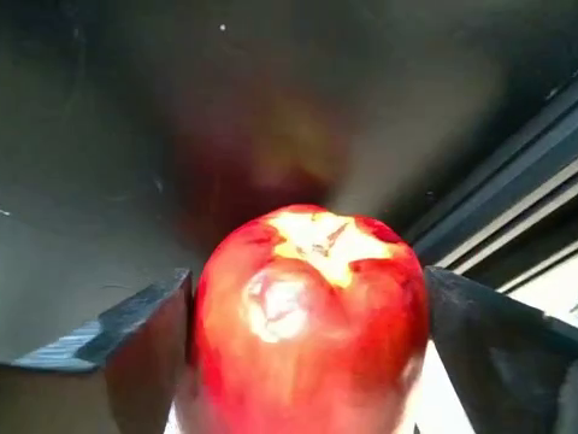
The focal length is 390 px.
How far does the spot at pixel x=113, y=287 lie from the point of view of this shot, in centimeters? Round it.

14 cm

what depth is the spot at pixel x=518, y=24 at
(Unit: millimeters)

88 mm

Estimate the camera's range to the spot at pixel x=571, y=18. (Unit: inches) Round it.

4 in

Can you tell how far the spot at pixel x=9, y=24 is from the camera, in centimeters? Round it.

7 cm

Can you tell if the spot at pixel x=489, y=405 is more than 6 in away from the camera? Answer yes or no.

No

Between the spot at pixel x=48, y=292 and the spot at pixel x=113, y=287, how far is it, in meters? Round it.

0.02 m

